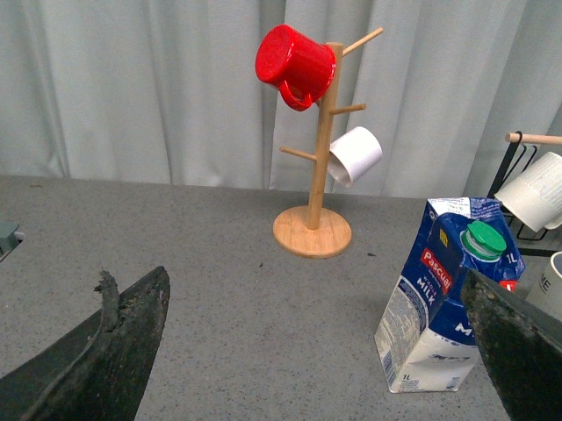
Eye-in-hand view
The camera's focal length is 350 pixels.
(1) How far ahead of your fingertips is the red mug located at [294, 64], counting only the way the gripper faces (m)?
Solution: 0.329
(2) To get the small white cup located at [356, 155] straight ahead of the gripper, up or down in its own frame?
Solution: down
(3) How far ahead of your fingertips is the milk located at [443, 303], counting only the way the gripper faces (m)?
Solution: 0.129
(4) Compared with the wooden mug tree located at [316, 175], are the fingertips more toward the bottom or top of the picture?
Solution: bottom
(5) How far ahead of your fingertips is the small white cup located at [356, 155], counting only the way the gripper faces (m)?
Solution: 0.393
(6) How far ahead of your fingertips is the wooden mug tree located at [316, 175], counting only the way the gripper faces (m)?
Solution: 0.396
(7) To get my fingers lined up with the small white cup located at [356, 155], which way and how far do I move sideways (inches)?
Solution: 3.9 to the right
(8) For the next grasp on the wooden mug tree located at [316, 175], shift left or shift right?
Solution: right
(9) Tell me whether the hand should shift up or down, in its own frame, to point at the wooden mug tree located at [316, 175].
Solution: down
